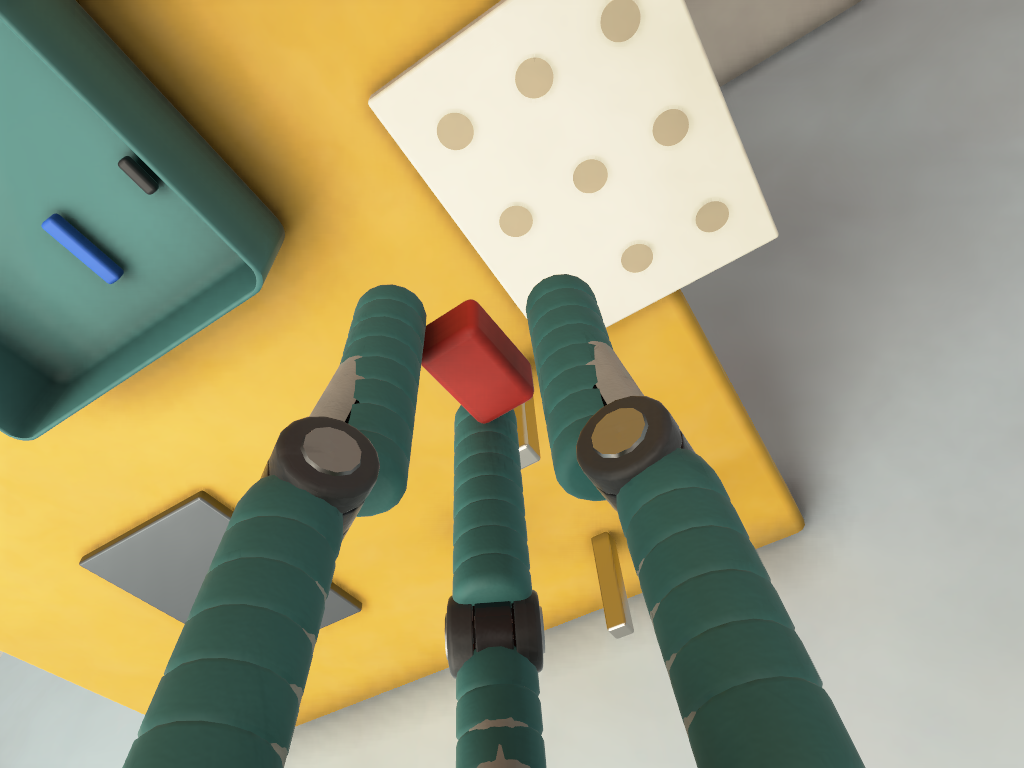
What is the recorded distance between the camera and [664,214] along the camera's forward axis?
319 millimetres

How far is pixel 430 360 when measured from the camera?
0.126m

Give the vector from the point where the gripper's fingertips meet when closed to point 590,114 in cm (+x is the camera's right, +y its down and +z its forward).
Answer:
(4.0, -11.6, 15.9)

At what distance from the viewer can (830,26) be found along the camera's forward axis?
994mm

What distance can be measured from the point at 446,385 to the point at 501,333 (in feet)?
0.050

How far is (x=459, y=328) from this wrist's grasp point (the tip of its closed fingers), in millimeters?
12

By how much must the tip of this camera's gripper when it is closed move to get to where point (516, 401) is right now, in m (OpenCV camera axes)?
(0.007, 0.004, 0.004)

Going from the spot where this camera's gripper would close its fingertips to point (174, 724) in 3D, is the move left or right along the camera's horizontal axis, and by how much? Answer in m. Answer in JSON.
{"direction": "left", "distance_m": 0.024}

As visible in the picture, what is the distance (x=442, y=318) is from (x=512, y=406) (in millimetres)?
23

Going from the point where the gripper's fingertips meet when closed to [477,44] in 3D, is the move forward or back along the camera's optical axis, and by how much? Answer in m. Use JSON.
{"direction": "forward", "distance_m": 0.139}

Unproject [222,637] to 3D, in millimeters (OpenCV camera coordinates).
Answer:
(-28, 25, 66)

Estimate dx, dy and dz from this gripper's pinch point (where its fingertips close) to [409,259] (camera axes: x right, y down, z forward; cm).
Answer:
(-4.6, -6.3, 20.9)

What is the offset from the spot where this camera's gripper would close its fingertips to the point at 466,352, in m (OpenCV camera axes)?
(-0.002, -0.006, -0.004)

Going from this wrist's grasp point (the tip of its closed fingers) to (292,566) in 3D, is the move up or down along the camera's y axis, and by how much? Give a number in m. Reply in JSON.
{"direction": "down", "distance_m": 0.021}

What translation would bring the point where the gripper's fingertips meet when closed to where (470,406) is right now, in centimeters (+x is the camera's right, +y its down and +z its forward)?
(-0.2, 0.5, 0.4)

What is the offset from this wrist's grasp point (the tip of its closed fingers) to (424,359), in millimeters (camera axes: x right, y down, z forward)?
(-11, -4, -3)

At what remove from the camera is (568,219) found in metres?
0.318

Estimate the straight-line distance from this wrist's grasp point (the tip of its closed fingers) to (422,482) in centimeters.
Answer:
32.2

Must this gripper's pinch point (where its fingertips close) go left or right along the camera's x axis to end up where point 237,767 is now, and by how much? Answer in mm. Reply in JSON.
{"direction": "left", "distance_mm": 18}
